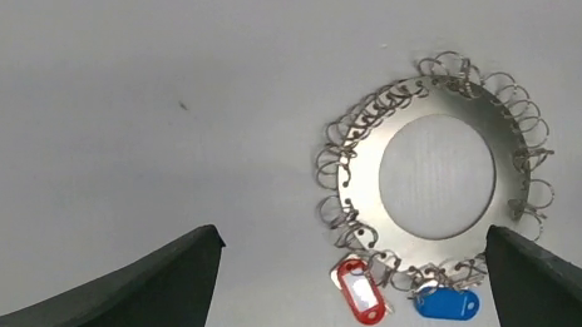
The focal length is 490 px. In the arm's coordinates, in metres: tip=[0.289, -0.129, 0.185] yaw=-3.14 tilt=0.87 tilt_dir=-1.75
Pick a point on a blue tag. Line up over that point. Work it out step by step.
Blue tag: at (449, 305)
Spot straight below the gripper: (300, 194)
Error right in the picture ≈ 0.102 m
Error up in the picture ≈ -0.078 m
Picture right, in the arm's axes = (cos(yaw), sin(yaw)) = (cos(-3.14), sin(-3.14)) = (-1.000, -0.002)
Picture up, in the arm's axes = (-sin(yaw), cos(yaw)) = (0.002, -1.000)
Move = error right × picture right + error up × picture up = 0.102 × (-1.000, -0.002) + (-0.078) × (0.002, -1.000) = (-0.102, 0.078) m
Target = tip + move = (0.289, -0.129) + (-0.102, 0.078) = (0.187, -0.051) m
Distance to move = √((-0.102)² + 0.078²) = 0.128 m
Lined up to begin with (within 0.02 m)? 0.128 ≥ 0.02, so no
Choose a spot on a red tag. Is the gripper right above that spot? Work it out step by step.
Red tag: at (363, 296)
Spot straight below the gripper: (300, 194)
Error right in the picture ≈ 0.041 m
Error up in the picture ≈ -0.069 m
Picture right, in the arm's axes = (cos(yaw), sin(yaw)) = (cos(-3.14), sin(-3.14)) = (-1.000, -0.002)
Picture up, in the arm's axes = (-sin(yaw), cos(yaw)) = (0.002, -1.000)
Move = error right × picture right + error up × picture up = 0.041 × (-1.000, -0.002) + (-0.069) × (0.002, -1.000) = (-0.041, 0.069) m
Target = tip + move = (0.289, -0.129) + (-0.041, 0.069) = (0.248, -0.060) m
Distance to move = √((-0.041)² + 0.069²) = 0.080 m
Lined up (within 0.02 m)? 0.080 ≥ 0.02, so no
